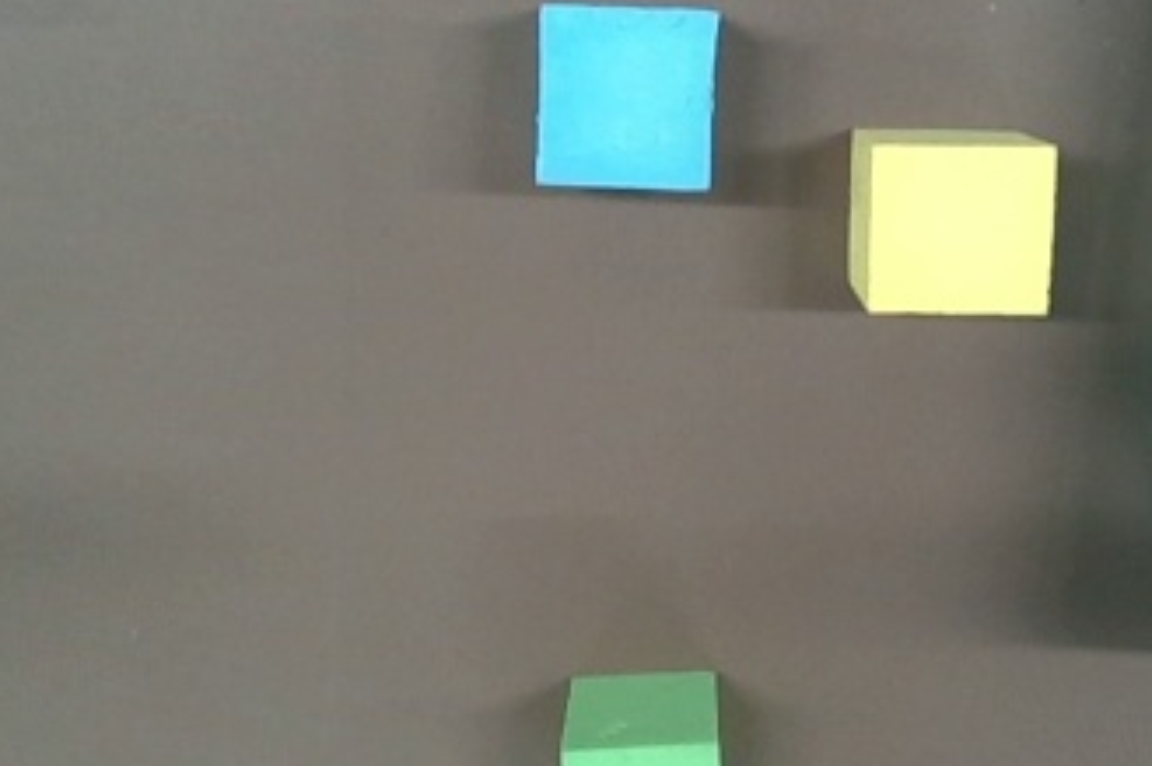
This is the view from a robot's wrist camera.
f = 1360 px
**Question:** At a 10 cm opening, is the pale yellow foam cube at <947, 201> too wide for the gripper fingers?
[A] Yes
[B] No
**Answer:** [B] No

**Question:** Does the pale yellow foam cube at <947, 201> have to shift right or left so it's in the horizontal middle of the photo?
[A] left
[B] right
**Answer:** [A] left

